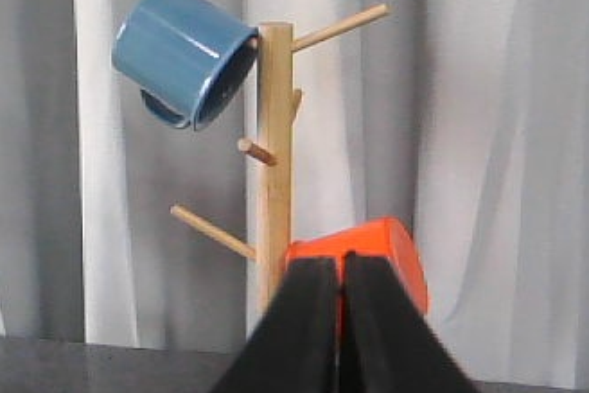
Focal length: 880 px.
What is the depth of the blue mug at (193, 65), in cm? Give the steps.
Real size ≈ 8.1 cm
Edge pixels: (123, 26), (236, 90)
Apparent size = √((236 - 123)² + (90 - 26)²) = 130 px
Depth = focal length × real size / apparent size = 880 × 8.1 / 130 = 54.8 cm
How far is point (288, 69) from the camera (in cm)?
55.2
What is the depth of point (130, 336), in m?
0.742
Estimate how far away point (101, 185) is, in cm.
70.8
